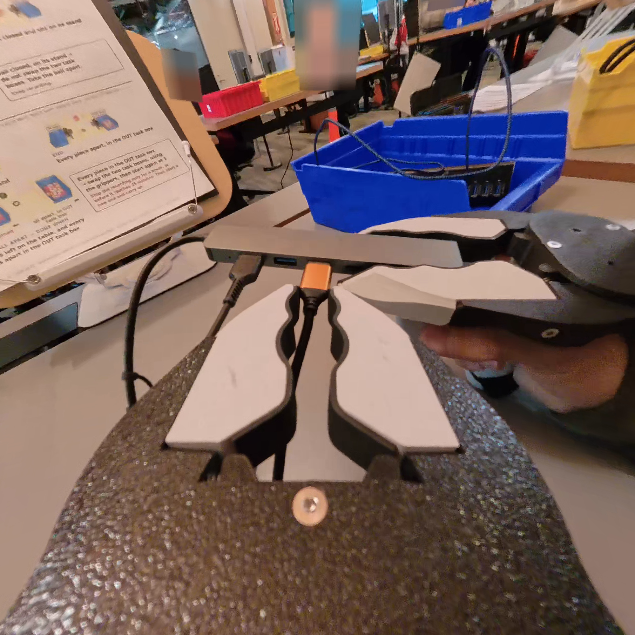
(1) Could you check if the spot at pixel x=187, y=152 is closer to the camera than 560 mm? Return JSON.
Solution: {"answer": true}
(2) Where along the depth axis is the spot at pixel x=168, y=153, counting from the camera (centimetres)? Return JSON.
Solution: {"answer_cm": 36.3}
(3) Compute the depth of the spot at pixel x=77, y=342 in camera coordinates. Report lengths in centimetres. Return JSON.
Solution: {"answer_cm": 38.7}
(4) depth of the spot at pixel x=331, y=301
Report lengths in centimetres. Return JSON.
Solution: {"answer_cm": 11.8}
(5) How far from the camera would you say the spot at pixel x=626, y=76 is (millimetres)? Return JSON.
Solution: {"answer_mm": 371}
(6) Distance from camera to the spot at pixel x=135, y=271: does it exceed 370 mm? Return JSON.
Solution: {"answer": true}
